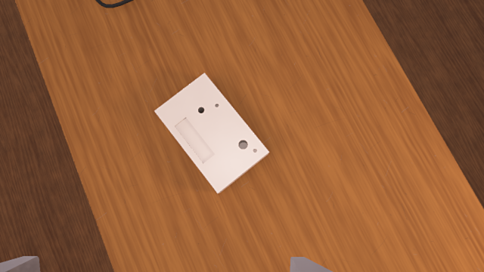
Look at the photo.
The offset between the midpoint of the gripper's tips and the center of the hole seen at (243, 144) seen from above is 8 centimeters.
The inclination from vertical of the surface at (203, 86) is 90 degrees.
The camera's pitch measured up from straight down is 9 degrees.
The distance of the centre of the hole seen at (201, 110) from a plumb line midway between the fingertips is 13 centimeters.
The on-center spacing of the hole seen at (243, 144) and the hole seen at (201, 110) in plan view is 7 centimeters.
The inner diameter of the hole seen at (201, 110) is 1 centimeter.
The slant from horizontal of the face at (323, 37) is 0 degrees.
